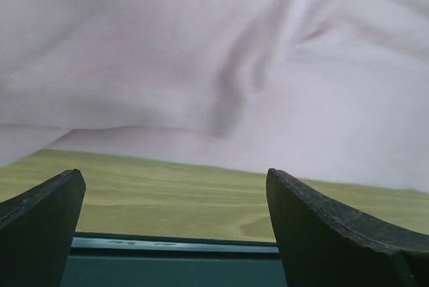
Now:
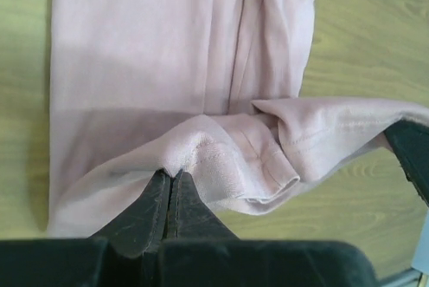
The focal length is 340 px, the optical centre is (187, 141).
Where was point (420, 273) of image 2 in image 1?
out of view
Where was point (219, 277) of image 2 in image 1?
on the gripper
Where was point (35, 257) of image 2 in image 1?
on the gripper
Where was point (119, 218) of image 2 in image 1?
on the gripper
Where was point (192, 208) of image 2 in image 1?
on the gripper
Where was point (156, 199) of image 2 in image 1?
on the gripper
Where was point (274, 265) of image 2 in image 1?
on the gripper
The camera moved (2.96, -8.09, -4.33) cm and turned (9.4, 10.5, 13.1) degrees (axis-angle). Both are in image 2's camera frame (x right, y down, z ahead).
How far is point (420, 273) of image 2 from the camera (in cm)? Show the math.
Same point in image 1: out of view, so can't triangulate
Depth ≈ 65.7 cm
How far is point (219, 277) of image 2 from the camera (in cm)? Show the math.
Same point in image 1: it moves with the camera, so can't triangulate
Depth ≈ 3.2 cm
